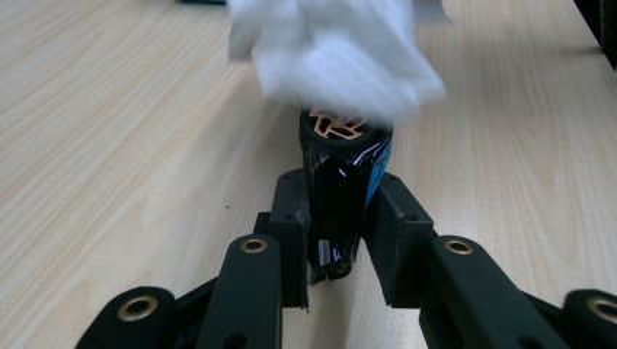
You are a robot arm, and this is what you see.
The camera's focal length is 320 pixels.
1. what is distance of the crumpled white wipe at x=335, y=54 to the camera
Answer in centimeters. Number only.
7
2. what is distance of the spot at pixel x=434, y=204 to the camera
Answer in centimeters. Number only.
15
3. what is distance of the spot at pixel x=115, y=26 to the camera
Answer in centimeters. Number only.
25
4. what is distance of the spot at pixel x=339, y=151 to the camera
Answer in centimeters. Number only.
7
5. what is distance of the spot at pixel x=162, y=102 to the camera
Answer in centimeters. Number only.
19
6. what is distance of the spot at pixel x=202, y=173 to the camera
Answer in centimeters. Number only.
16
7. which one is more distant the spot at pixel x=456, y=101 or the spot at pixel x=88, y=146
spot at pixel x=456, y=101
8. Checking: how far is the spot at pixel x=456, y=101 from the crumpled white wipe at x=335, y=54? Answer in centimeters. Number only.
16
